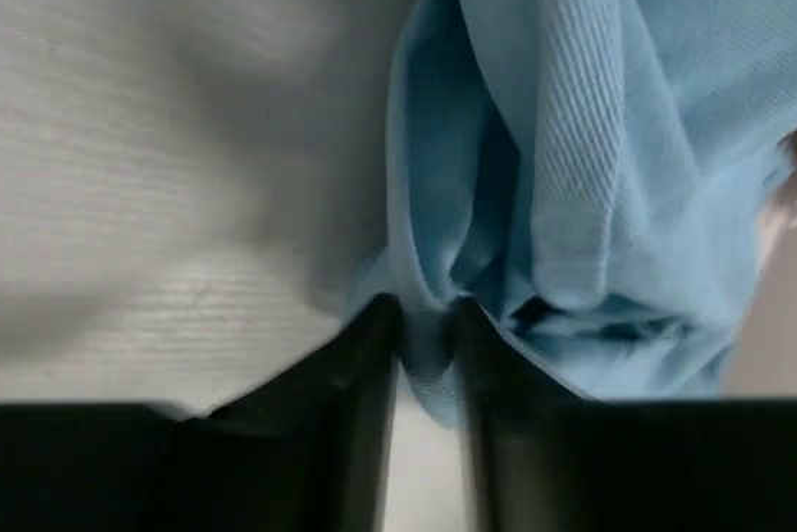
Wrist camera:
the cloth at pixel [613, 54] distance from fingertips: 7.6 cm.
